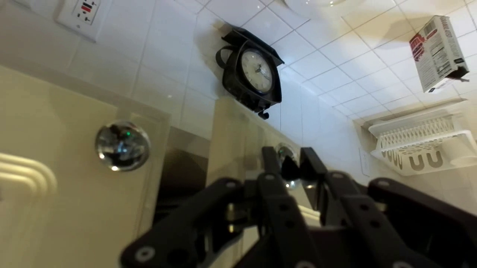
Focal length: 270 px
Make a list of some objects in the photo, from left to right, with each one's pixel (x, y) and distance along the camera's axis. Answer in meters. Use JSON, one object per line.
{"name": "white electrical outlet", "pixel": [87, 18], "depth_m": 0.492}
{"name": "black kitchen scale", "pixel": [250, 75], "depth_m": 0.719}
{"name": "white electrical outlet", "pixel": [365, 156], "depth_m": 1.180}
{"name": "cardboard food box", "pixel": [439, 59], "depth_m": 0.643}
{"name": "white dish rack", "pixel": [439, 138], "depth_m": 1.060}

